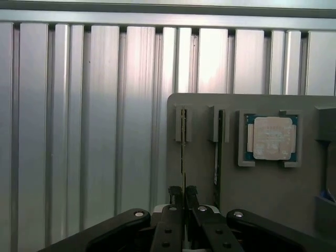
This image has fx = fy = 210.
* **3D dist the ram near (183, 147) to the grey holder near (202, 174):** 4 centimetres.
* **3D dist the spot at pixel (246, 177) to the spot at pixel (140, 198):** 12 centimetres.
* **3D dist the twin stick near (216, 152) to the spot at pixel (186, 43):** 12 centimetres.
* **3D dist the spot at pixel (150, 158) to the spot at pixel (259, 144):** 11 centimetres.
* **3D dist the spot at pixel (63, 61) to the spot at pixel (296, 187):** 29 centimetres.
